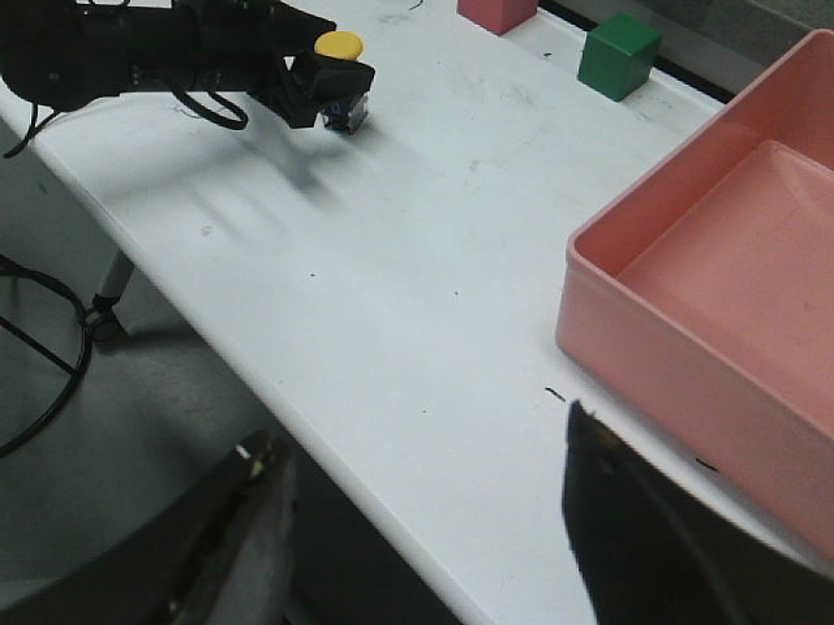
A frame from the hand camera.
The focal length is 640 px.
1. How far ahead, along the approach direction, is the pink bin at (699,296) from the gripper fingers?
Around 13.1 in
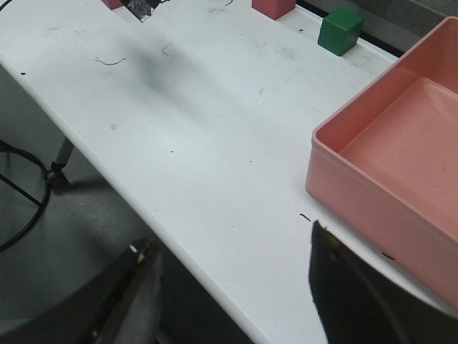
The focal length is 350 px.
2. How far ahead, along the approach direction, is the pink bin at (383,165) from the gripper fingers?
Around 13.1 in
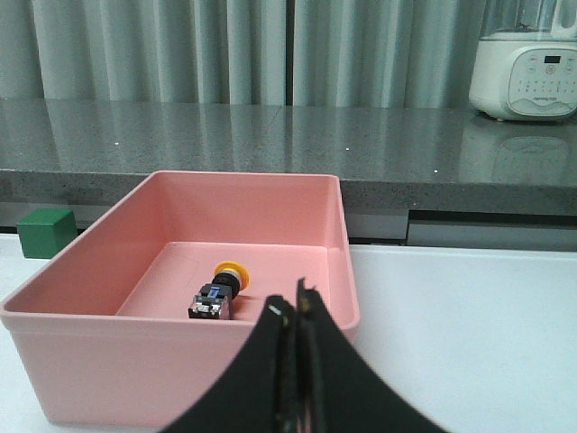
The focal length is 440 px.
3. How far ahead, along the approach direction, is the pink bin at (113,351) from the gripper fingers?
Around 5.7 in
